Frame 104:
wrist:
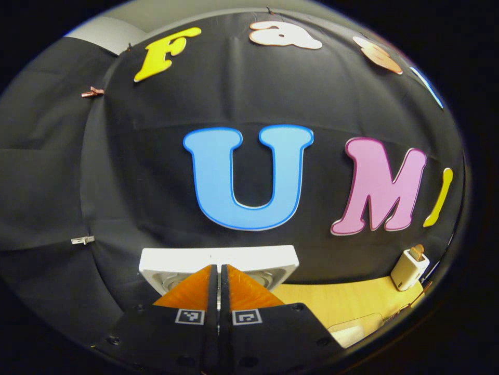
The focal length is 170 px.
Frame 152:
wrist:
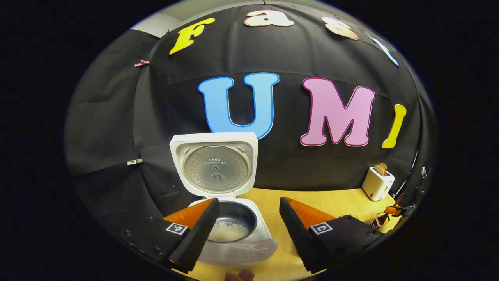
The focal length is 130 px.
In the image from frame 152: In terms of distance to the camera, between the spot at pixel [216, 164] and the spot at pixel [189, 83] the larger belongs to the spot at pixel [189, 83].
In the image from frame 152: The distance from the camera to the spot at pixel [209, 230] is 9.3 centimetres.
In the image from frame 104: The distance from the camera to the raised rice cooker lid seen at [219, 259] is 15.9 centimetres.
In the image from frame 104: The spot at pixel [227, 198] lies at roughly 45.6 centimetres from the camera.
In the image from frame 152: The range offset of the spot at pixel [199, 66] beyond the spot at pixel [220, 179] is 5.8 centimetres.
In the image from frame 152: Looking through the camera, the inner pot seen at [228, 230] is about 33.4 centimetres away.
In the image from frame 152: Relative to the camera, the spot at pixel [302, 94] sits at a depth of 39.7 centimetres.
